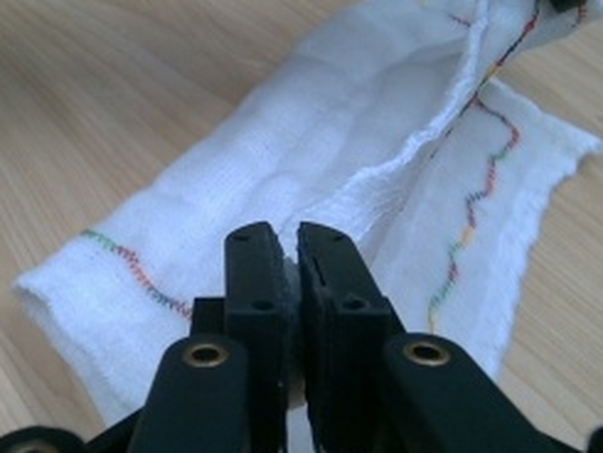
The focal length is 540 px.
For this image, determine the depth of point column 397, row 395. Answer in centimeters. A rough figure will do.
I'd estimate 7 cm.
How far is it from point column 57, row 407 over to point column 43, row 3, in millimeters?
~205 mm
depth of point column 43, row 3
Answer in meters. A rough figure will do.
It's about 0.26 m away.
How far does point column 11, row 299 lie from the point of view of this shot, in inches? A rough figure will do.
I'd say 7 in.
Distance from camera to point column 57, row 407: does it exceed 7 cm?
Yes
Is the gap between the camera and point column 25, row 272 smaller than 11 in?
Yes
